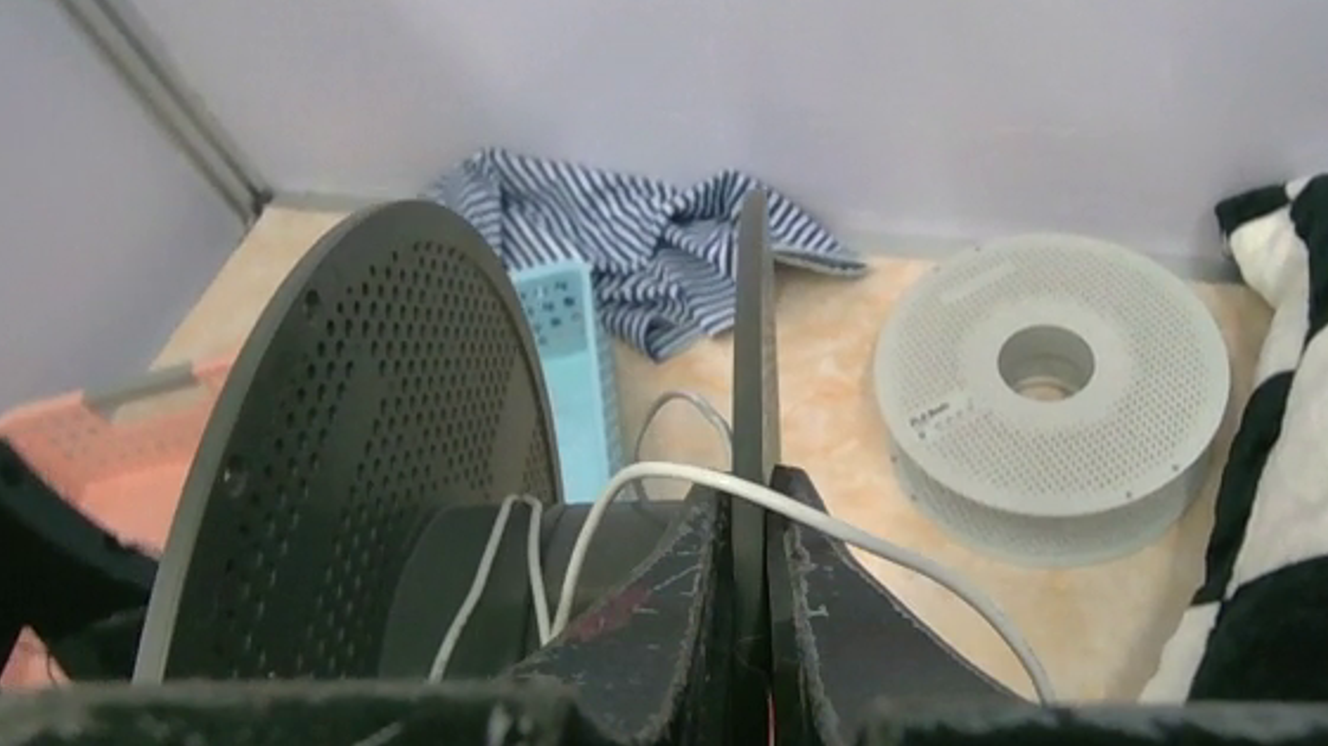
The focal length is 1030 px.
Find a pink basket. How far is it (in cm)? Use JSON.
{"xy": [105, 444], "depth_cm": 71.9}
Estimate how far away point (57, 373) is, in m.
0.802
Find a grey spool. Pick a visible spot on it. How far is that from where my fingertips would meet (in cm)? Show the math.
Where the fingertips would meet: pixel (759, 487), depth ≈ 14.9 cm
Grey spool: pixel (1054, 375), depth ≈ 60.5 cm
Ahead = object depth - fingertip depth = 60.5 - 14.9 = 45.6 cm
Right of the fingertips ≈ 16.2 cm
Down from the fingertips ≈ -0.3 cm
Distance = sqrt(ahead^2 + right^2 + down^2) = sqrt(45.6^2 + 16.2^2 + (-0.3)^2) = 48.4 cm
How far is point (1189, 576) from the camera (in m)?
0.572
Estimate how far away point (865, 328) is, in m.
0.717
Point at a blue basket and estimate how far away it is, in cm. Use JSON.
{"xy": [559, 304], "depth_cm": 69.9}
